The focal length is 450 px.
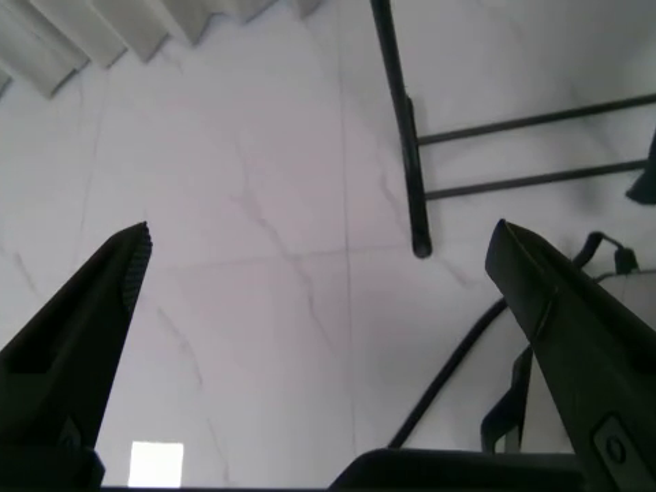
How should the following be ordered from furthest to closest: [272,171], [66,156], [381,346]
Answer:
[66,156] > [272,171] > [381,346]

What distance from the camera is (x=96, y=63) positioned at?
139.2cm

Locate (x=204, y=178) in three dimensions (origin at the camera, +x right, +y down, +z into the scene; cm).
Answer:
(-33.9, -18.6, 119.4)

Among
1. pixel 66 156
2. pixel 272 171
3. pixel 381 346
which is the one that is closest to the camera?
pixel 381 346

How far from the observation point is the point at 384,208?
1.046 meters

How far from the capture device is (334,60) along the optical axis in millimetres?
1214

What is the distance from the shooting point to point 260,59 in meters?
1.279

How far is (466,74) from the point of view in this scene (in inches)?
43.46

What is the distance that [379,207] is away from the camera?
41.39 inches

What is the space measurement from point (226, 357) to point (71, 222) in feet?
2.183

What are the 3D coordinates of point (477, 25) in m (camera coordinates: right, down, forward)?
(0.368, -0.548, 1.140)

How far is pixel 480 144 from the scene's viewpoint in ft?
3.399

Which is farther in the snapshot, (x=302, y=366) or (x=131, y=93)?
(x=131, y=93)

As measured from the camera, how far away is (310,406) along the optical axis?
0.944 meters

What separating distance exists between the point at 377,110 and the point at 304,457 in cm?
82.5

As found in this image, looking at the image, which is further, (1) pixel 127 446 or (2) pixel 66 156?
(2) pixel 66 156

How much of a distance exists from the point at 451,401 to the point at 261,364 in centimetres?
40.4

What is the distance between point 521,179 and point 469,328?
0.338 meters

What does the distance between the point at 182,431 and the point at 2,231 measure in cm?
90.6

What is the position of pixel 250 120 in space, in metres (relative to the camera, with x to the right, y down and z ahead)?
(-0.215, -0.346, 1.218)

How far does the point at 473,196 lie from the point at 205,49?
0.916 meters

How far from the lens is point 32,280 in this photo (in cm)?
122.6

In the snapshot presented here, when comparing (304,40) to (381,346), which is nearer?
(381,346)
